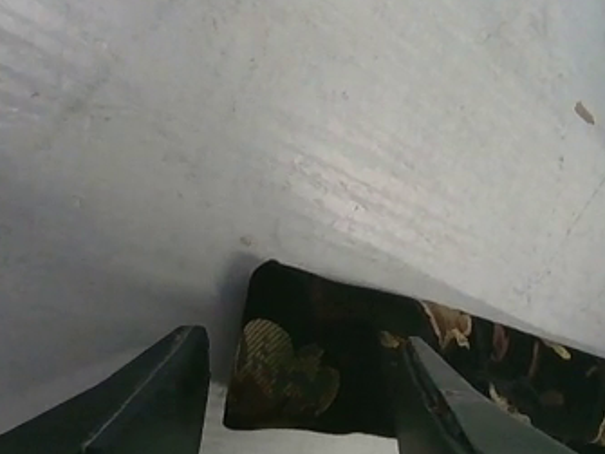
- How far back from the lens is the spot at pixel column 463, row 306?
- 20.9cm
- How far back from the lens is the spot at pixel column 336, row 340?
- 17.1cm
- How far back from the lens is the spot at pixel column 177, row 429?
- 12.0cm
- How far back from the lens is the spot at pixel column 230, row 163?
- 15.5cm
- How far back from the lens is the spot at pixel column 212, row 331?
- 16.2cm
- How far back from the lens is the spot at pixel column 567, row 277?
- 23.8cm
